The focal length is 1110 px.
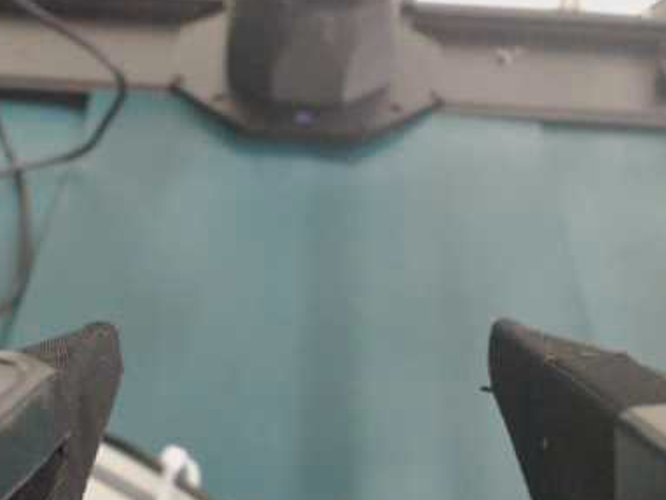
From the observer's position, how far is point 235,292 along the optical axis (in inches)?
25.72

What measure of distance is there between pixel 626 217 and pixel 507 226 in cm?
8.4

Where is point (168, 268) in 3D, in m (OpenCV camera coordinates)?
(-0.098, 0.011, 0.667)

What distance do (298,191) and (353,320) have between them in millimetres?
132

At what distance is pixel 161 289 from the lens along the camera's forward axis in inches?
25.63

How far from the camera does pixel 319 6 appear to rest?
0.757 m

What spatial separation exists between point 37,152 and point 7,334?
0.184 m

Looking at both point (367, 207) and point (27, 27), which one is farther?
point (27, 27)

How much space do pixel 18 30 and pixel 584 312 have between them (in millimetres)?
507

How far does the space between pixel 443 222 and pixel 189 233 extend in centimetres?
16.3

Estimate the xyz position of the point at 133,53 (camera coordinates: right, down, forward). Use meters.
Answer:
(-0.156, -0.154, 0.876)

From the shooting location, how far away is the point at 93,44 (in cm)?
87.6

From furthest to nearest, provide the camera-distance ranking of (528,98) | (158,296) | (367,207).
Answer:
(528,98)
(367,207)
(158,296)

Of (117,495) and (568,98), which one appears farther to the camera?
(568,98)

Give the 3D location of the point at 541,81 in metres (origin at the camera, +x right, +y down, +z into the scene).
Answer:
(0.164, -0.133, 0.885)

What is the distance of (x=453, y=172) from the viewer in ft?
2.526

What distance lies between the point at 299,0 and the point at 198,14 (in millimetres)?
206

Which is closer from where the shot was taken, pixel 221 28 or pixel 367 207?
pixel 367 207

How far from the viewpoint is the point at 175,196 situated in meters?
0.725

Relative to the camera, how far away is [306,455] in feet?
1.832

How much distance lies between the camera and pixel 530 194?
755 mm

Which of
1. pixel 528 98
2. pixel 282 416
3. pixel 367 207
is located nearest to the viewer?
pixel 282 416

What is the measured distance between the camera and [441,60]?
0.870m
